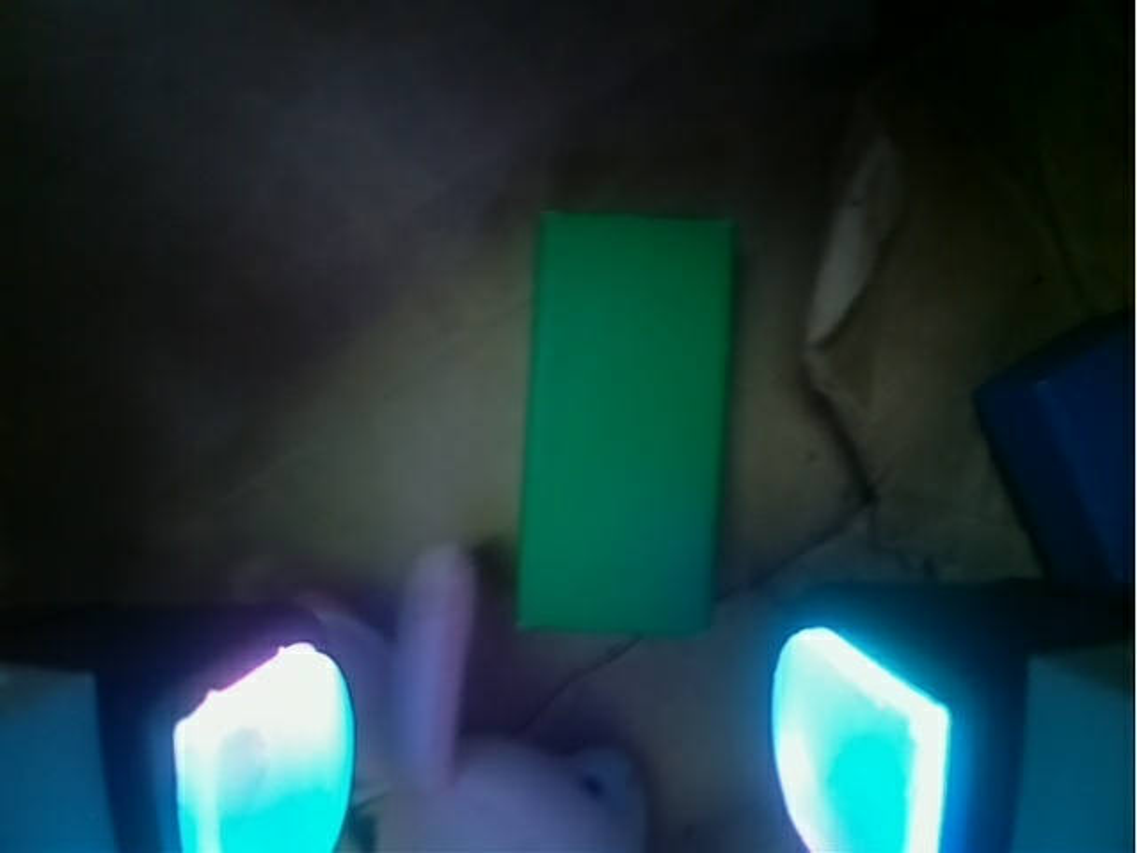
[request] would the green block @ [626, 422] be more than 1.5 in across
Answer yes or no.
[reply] no
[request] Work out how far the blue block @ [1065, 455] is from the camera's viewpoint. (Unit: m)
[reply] approximately 0.07 m
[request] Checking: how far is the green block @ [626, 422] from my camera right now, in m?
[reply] approximately 0.08 m
